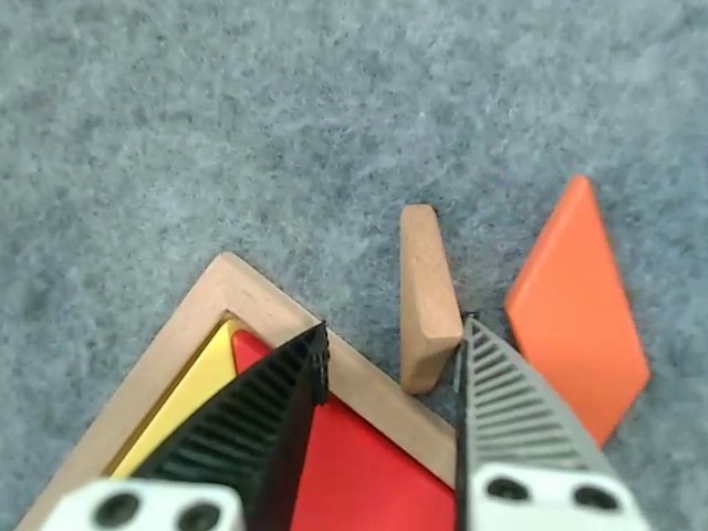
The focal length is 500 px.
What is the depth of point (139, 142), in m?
0.12
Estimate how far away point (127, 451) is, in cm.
13.5
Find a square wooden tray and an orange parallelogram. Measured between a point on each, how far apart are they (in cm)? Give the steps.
Square wooden tray: at (222, 277), depth ≈ 12.1 cm
Orange parallelogram: at (576, 300), depth ≈ 11.0 cm
Offset in the image plane ≈ 8.0 cm
Depth offset = 12.1 − 11.0 = 1.1 cm
Total distance = √(offset in the image plane² + depth offset²) = √(8.0² + 1.1²) = 8.1 cm
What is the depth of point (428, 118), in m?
0.12
